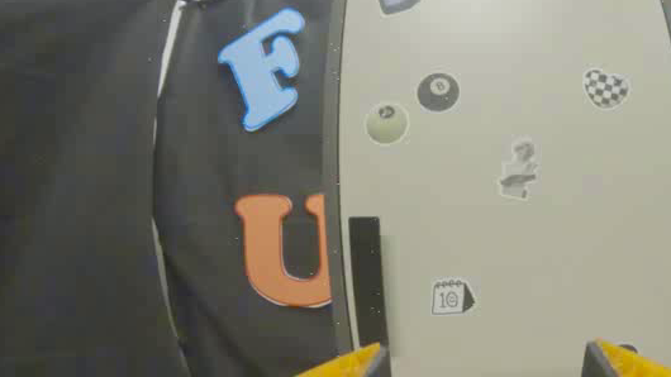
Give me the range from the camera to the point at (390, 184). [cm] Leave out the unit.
40.8
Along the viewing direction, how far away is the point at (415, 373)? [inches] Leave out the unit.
15.4
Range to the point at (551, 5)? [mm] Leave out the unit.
350
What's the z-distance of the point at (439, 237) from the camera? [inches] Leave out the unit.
15.2
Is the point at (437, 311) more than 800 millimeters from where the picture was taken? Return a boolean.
False
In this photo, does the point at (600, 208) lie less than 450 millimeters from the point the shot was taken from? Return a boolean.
True
